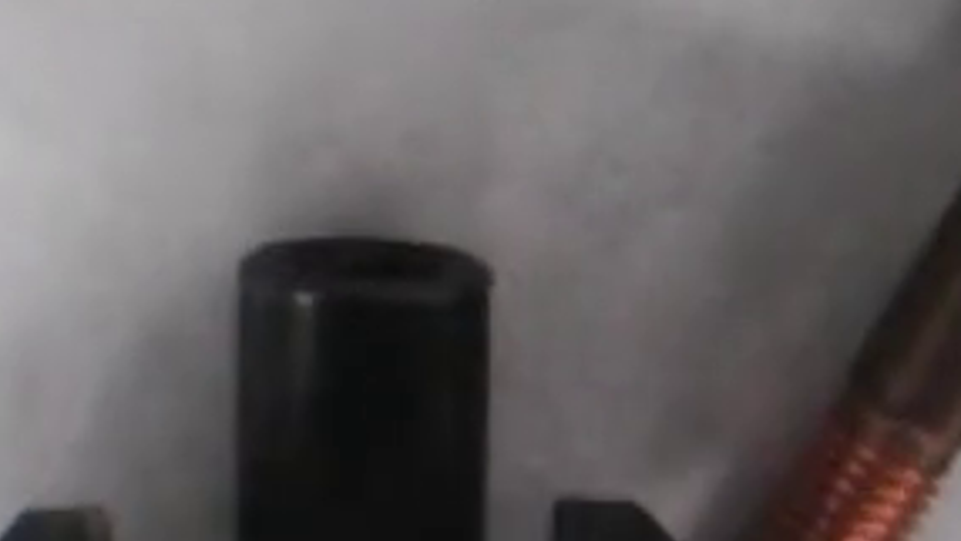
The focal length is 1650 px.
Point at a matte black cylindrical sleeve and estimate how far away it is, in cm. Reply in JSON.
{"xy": [361, 334], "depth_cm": 12.0}
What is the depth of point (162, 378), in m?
0.14
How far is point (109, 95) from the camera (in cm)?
13.2
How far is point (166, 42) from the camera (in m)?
0.13
